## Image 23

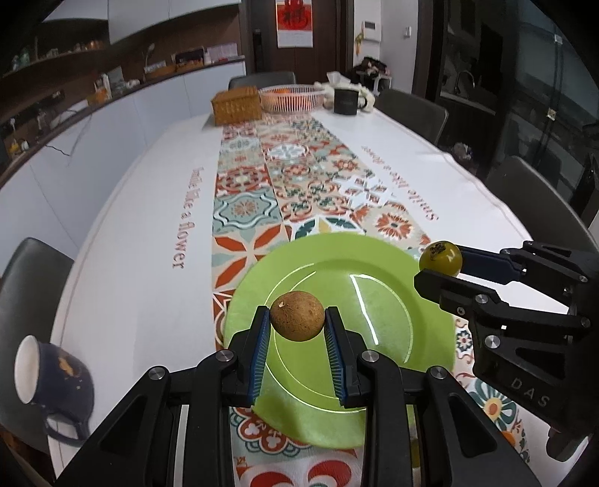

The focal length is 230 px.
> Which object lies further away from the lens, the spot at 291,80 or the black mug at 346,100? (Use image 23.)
the spot at 291,80
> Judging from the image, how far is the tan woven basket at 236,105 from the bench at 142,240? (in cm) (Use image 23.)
53.9 centimeters
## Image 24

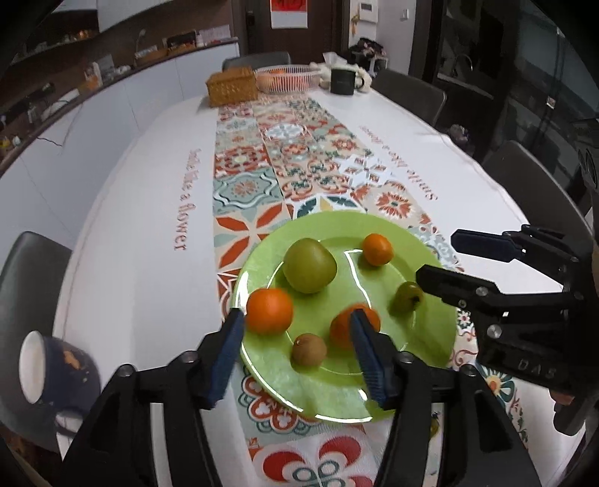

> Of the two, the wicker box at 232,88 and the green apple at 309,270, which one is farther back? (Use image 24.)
the wicker box
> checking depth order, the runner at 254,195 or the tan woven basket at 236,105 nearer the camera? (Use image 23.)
the runner
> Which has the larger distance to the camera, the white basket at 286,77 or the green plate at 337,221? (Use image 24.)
the white basket
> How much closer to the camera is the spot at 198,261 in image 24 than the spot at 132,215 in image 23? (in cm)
9.4 centimeters
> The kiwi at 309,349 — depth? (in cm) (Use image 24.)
16.7 centimeters
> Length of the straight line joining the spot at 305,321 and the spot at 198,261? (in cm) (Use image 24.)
14.2 centimeters
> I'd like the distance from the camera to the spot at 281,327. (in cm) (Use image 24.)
17.3 centimeters
